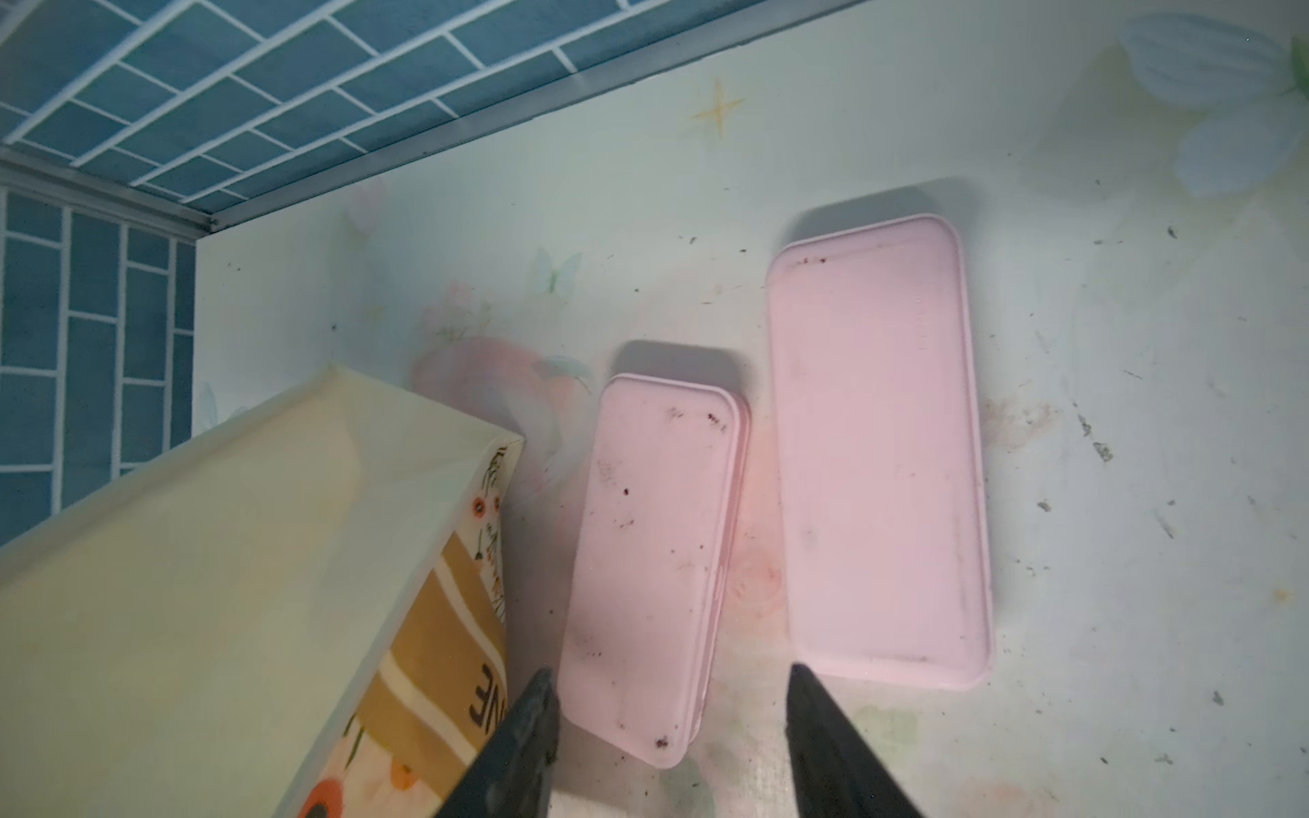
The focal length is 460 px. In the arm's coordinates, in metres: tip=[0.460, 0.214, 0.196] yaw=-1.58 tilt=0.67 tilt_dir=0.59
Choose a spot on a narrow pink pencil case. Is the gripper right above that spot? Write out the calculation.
Narrow pink pencil case: pixel (658, 553)
Going straight down, the gripper lands at: (785, 552)
Offset right in the picture ≈ -0.069 m
Offset up in the picture ≈ -0.006 m
Picture right, in the arm's axes = (cos(yaw), sin(yaw)) = (cos(-1.58), sin(-1.58)) = (-0.009, -1.000)
Picture up, in the arm's axes = (-sin(yaw), cos(yaw)) = (1.000, -0.009)
Move = offset right · picture right + offset up · picture up = -0.069 · (-0.009, -1.000) + (-0.006) · (1.000, -0.009) = (-0.005, 0.069) m
Goal = tip + move = (0.460, 0.214) + (-0.005, 0.069) = (0.455, 0.283) m
Distance to move = √((-0.005)² + 0.069²) = 0.069 m
Lined up (within 0.02 m)? 0.069 ≥ 0.02, so no
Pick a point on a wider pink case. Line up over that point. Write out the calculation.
Wider pink case: pixel (878, 454)
Going straight down, the gripper lands at: (785, 552)
Offset right in the picture ≈ 0.044 m
Offset up in the picture ≈ 0.046 m
Picture right, in the arm's axes = (cos(yaw), sin(yaw)) = (cos(-1.58), sin(-1.58)) = (-0.009, -1.000)
Picture up, in the arm's axes = (-sin(yaw), cos(yaw)) = (1.000, -0.009)
Move = offset right · picture right + offset up · picture up = 0.044 · (-0.009, -1.000) + 0.046 · (1.000, -0.009) = (0.046, -0.044) m
Goal = tip + move = (0.460, 0.214) + (0.046, -0.044) = (0.506, 0.170) m
Distance to move = √(0.046² + (-0.044)²) = 0.064 m
Lined up already (within 0.02 m)? 0.064 ≥ 0.02, so no
